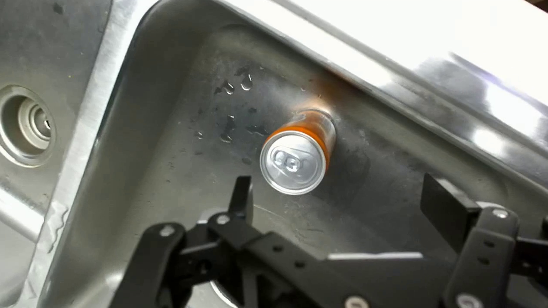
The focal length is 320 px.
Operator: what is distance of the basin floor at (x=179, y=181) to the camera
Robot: 40.4 cm
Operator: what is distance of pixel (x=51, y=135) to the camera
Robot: 45.3 cm
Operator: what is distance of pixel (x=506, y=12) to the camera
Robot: 17.5 cm
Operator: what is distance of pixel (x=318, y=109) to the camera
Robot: 33.9 cm
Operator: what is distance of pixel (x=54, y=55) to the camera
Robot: 40.7 cm
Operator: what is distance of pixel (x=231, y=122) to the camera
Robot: 36.7 cm
